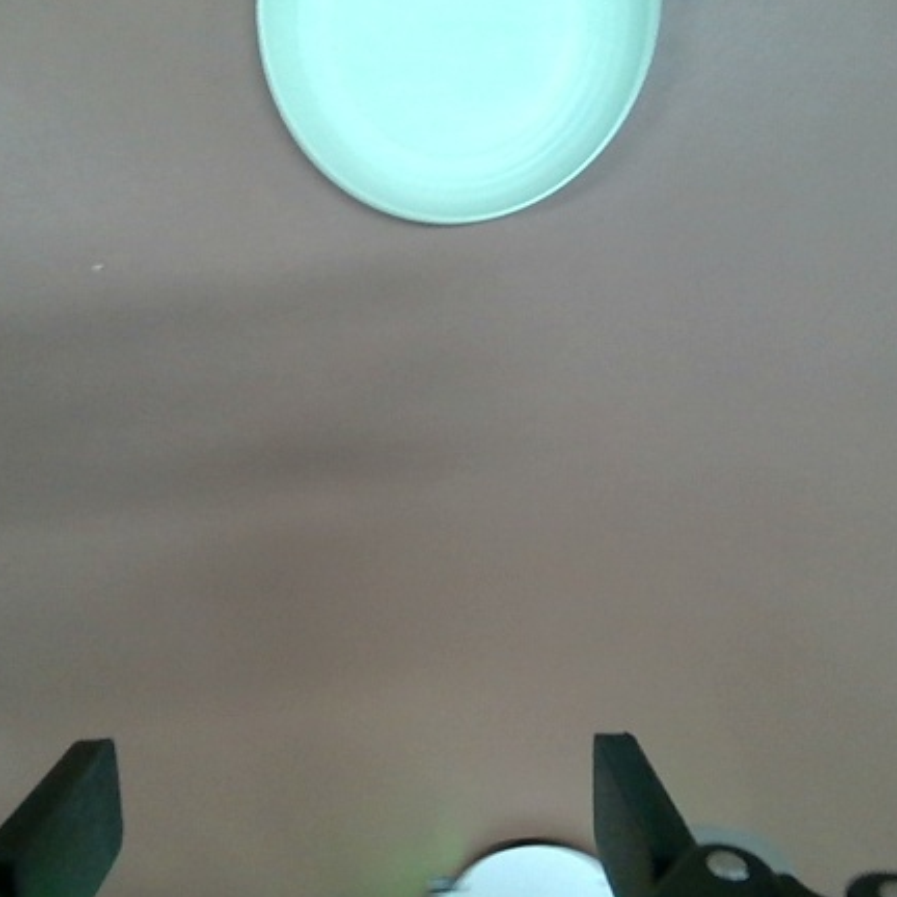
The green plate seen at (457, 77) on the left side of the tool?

no

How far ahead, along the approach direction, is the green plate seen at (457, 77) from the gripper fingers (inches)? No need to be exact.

Something like 14 in.

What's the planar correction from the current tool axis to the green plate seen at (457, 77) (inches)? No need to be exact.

You'd move 2 in right and 10 in up.

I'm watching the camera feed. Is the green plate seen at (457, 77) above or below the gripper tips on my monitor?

The green plate seen at (457, 77) appears above the gripper tips in the shot.

